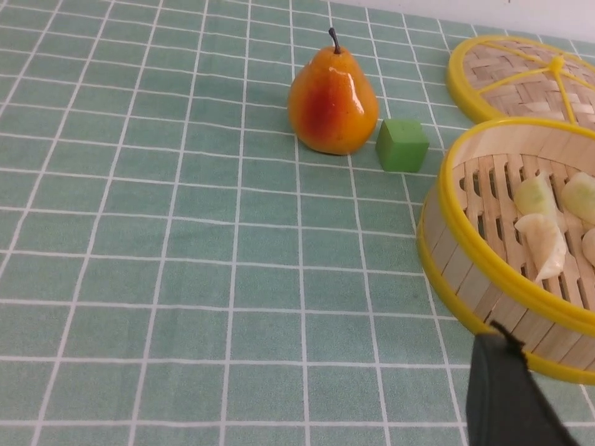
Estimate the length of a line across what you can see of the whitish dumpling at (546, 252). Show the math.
Physical size ≈ 5.0 cm
Endpoints: (532, 213), (555, 276)
Apparent size = sqrt((555 - 532)^2 + (276 - 213)^2) = 67 px
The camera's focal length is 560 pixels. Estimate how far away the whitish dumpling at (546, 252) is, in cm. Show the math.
Depth = focal length * physical size / apparent size = 560 * 5.0 / 67 = 41.8 cm
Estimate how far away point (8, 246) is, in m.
0.379
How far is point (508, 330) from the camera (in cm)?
38.0
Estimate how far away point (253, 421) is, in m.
0.327
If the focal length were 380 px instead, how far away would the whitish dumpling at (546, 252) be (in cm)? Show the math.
Depth = focal length * physical size / apparent size = 380 * 5.0 / 67 = 28.4 cm
